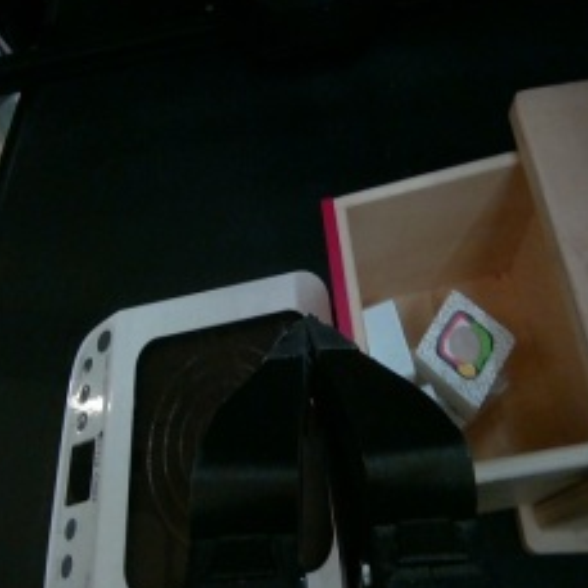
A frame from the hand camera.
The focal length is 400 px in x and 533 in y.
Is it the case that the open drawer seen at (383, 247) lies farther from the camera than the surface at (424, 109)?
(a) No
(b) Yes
(a)
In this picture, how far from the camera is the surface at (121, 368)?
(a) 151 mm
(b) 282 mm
(b)
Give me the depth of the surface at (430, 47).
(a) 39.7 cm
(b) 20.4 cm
(a)
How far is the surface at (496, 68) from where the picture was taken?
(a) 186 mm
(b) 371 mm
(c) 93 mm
(b)
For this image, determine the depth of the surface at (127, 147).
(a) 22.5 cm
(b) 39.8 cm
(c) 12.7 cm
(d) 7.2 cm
(b)
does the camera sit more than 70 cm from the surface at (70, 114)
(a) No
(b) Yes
(a)
